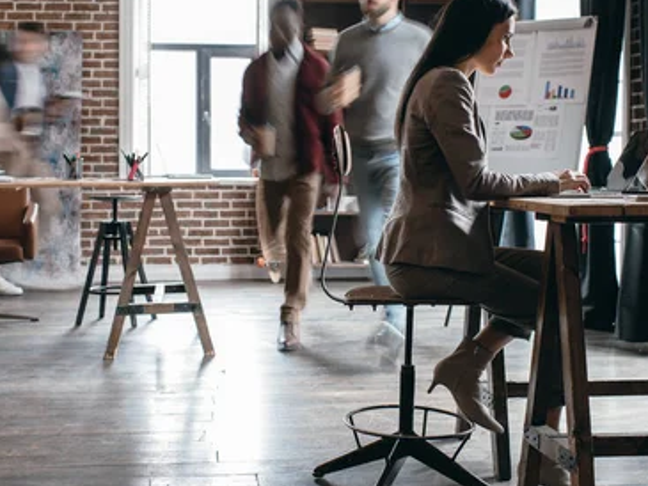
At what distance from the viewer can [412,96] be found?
2660 millimetres

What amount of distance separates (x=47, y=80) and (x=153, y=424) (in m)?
4.35

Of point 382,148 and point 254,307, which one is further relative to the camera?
point 254,307

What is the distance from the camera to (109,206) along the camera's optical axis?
7351 millimetres

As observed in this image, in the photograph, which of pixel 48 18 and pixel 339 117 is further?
pixel 48 18

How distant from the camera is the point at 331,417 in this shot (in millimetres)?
3541

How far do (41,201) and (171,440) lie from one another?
3909 millimetres

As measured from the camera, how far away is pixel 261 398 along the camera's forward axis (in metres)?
3.83

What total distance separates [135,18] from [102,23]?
0.23 m

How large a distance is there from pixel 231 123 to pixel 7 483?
4.93m

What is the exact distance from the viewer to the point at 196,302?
462 centimetres

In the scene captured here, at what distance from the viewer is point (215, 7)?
7.52 m

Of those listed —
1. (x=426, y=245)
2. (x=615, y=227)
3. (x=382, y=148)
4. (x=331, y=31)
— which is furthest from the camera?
(x=331, y=31)

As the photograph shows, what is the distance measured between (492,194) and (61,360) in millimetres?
2619

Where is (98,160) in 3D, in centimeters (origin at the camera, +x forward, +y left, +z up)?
(736, 155, 57)

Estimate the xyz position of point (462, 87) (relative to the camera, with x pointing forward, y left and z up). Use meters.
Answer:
(2.57, -0.33, 0.38)

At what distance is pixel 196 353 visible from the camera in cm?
471

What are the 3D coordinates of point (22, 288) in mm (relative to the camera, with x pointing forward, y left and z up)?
(7013, 1972, -295)

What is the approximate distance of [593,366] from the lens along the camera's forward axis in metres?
4.42

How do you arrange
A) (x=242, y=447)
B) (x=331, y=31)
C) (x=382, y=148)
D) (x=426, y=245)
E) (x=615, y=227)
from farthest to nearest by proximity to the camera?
(x=331, y=31), (x=615, y=227), (x=382, y=148), (x=242, y=447), (x=426, y=245)

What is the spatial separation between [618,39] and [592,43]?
291mm

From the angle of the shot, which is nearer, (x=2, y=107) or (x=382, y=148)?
(x=382, y=148)

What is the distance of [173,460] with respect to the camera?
304 cm
